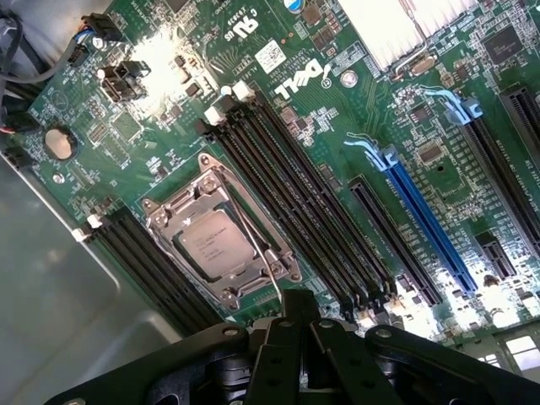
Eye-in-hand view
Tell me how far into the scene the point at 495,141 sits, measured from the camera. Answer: Close to 0.159 m.
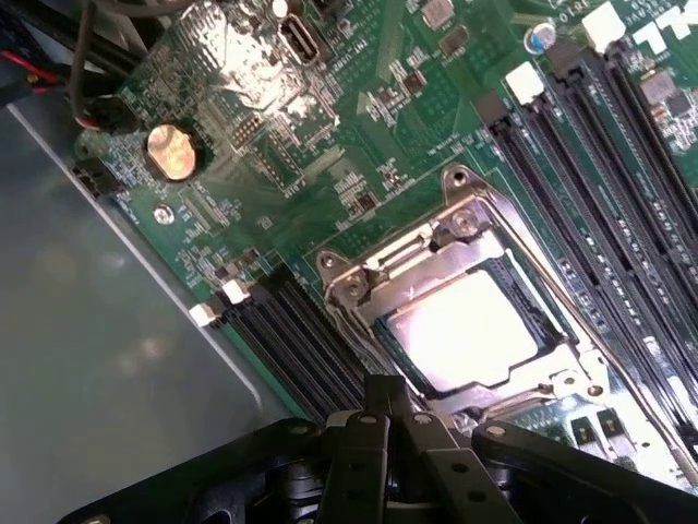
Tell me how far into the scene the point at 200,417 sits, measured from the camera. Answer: Close to 0.163 m.
